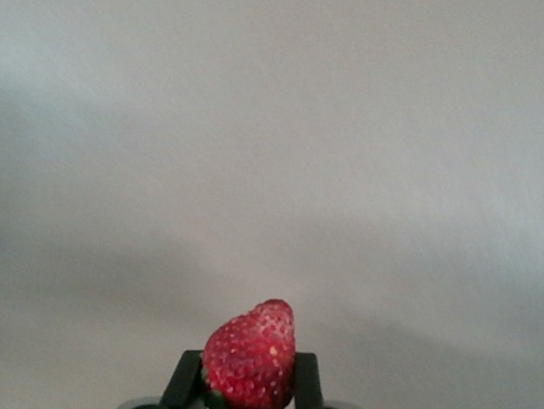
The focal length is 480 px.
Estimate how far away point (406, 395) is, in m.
0.260
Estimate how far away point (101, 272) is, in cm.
24.8
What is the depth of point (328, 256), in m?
0.251
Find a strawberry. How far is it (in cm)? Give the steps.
Position in the image: (249, 360)
Edge pixels: (202, 359), (294, 359)
Apparent size = 294 - 202 = 92 px
True size ≈ 2.8 cm
Distance from the camera = focal length × true size / apparent size = 480 × 2.8 / 92 = 14.6 cm
